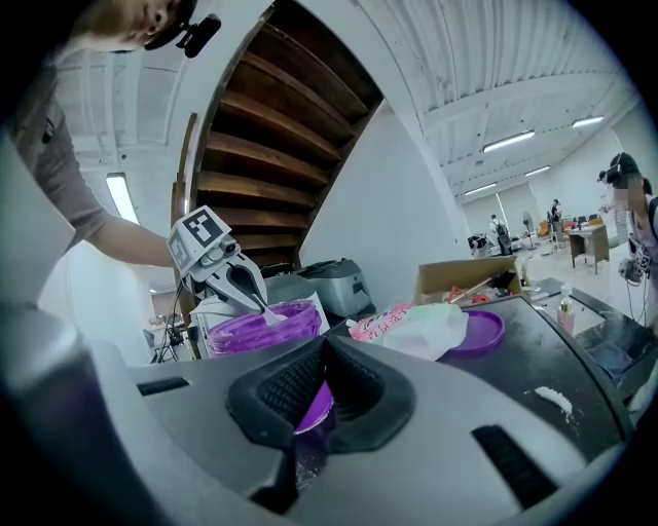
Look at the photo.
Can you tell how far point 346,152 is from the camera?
Point 346,152 sits about 1391 millimeters away.
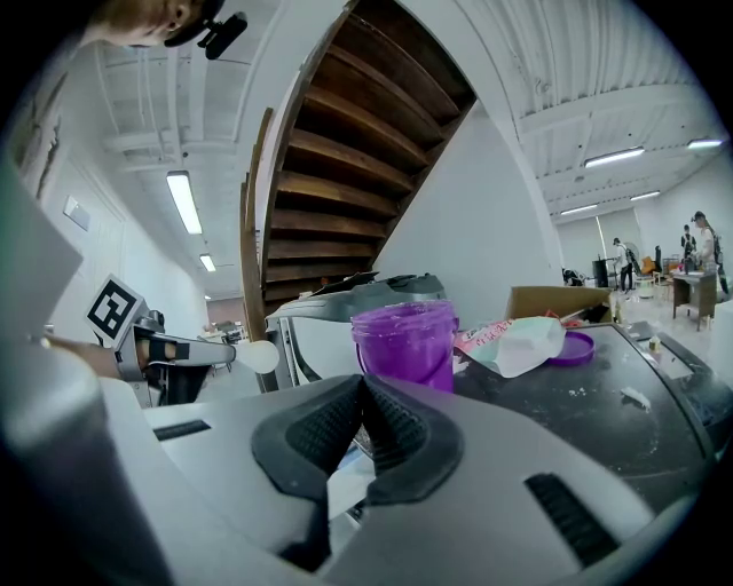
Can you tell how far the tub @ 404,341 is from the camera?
The tub @ 404,341 sits about 205 millimeters away.
